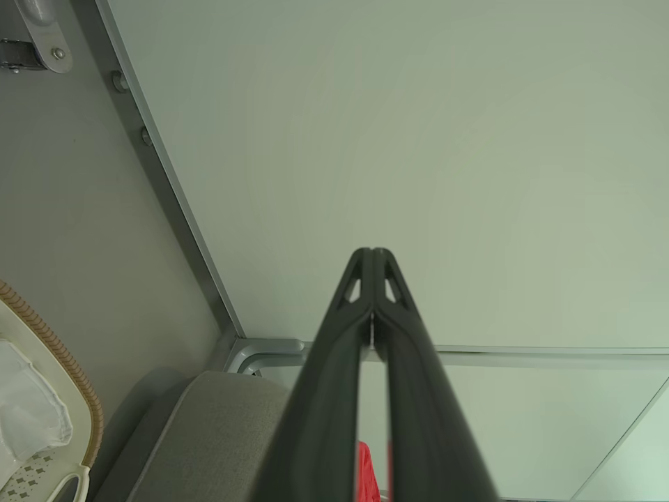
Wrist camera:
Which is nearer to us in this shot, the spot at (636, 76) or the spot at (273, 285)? the spot at (636, 76)
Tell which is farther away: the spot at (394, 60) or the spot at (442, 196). the spot at (442, 196)
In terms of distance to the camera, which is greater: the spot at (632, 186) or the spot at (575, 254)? the spot at (575, 254)
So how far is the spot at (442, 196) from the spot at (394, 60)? 240 mm
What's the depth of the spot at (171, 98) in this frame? 568 mm
